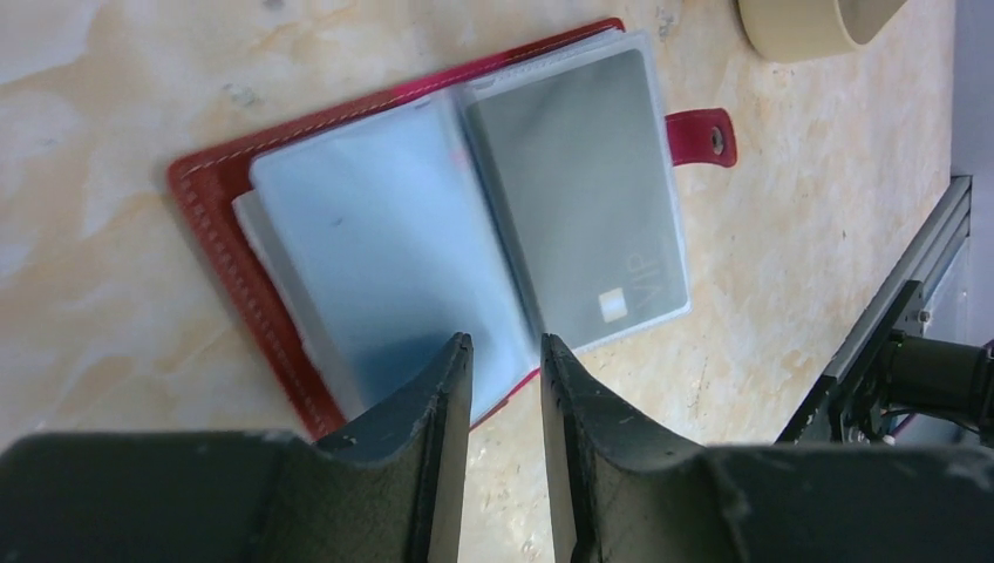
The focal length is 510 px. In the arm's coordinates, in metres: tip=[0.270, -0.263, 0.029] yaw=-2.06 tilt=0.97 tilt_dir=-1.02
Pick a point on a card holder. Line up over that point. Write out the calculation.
Card holder: pixel (209, 175)
Where the gripper would land: (490, 343)
Offset right in the picture ≈ -0.074 m
Offset up in the picture ≈ 0.046 m
Picture right, in the arm's axes = (cos(yaw), sin(yaw)) = (cos(-2.06), sin(-2.06)) = (-0.470, -0.883)
Picture up, in the arm's axes = (-sin(yaw), cos(yaw)) = (0.883, -0.470)
Move = offset right × picture right + offset up × picture up = -0.074 × (-0.470, -0.883) + 0.046 × (0.883, -0.470) = (0.075, 0.044) m
Goal = tip + move = (0.270, -0.263) + (0.075, 0.044) = (0.345, -0.219) m
Length of the move = √(0.075² + 0.044²) = 0.087 m
Lined up already (within 0.02 m)? 0.087 ≥ 0.02, so no
